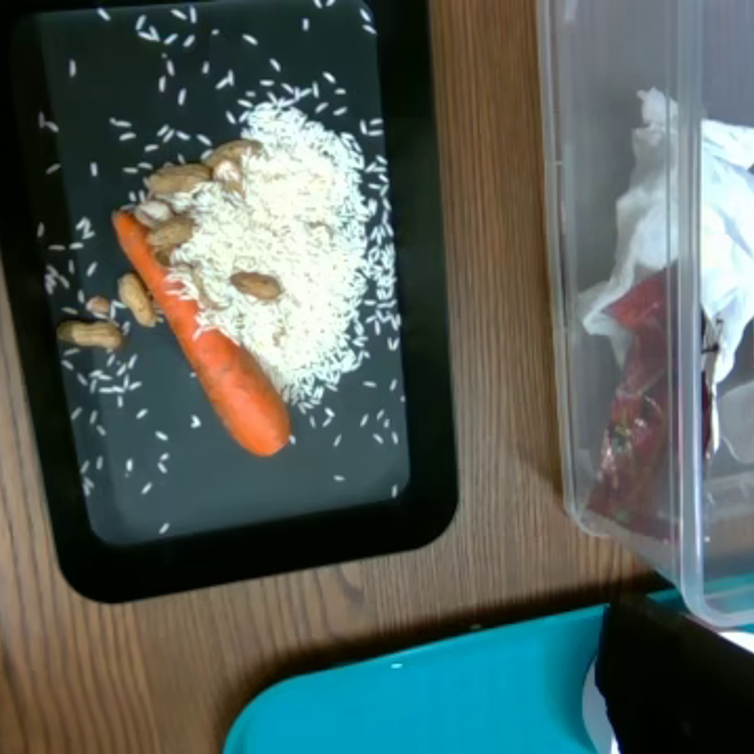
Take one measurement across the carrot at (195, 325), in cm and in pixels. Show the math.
True size ≈ 12.8 cm
Edge pixels: (120, 212), (278, 449)
Apparent size = √((278 − 120)² + (449 − 212)²) = 285 px
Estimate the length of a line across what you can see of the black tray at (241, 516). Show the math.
True size ≈ 20.5 cm
Edge pixels: (10, 302), (443, 273)
Apparent size = √((443 − 10)² + (302 − 273)²) = 434 px
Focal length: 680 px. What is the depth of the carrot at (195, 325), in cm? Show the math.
Distance = focal length × true size ÷ apparent size = 680 × 12.8 ÷ 285 = 30.5 cm
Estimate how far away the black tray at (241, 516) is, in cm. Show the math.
Distance = focal length × true size ÷ apparent size = 680 × 20.5 ÷ 434 = 32.1 cm
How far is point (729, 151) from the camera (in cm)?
32.3
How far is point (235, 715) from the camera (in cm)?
36.8
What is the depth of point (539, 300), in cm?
35.3
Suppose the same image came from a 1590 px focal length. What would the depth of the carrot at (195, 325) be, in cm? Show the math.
Distance = focal length × true size ÷ apparent size = 1590 × 12.8 ÷ 285 = 71.4 cm
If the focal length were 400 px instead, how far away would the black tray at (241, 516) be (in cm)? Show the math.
Distance = focal length × true size ÷ apparent size = 400 × 20.5 ÷ 434 = 18.9 cm
